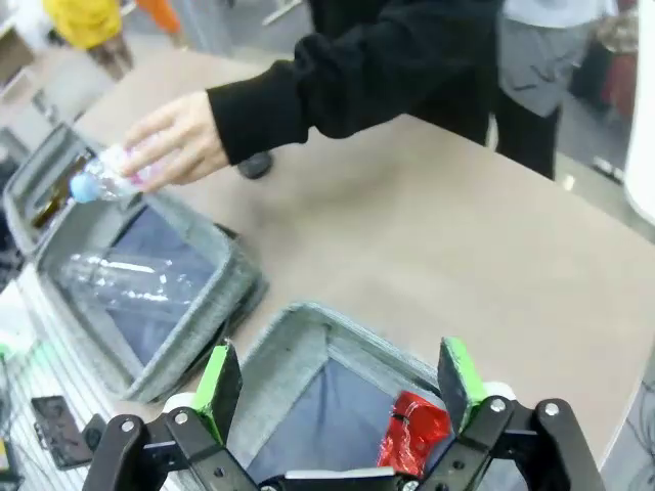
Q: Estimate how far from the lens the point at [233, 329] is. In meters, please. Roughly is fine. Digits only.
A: 0.42
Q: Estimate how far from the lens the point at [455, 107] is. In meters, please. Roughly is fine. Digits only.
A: 0.54
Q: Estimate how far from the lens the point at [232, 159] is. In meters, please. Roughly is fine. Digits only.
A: 0.35
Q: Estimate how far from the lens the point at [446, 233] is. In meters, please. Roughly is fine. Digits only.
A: 0.43
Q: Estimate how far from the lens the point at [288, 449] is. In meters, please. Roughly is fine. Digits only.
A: 0.35
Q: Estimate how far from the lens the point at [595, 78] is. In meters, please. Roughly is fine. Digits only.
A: 1.39
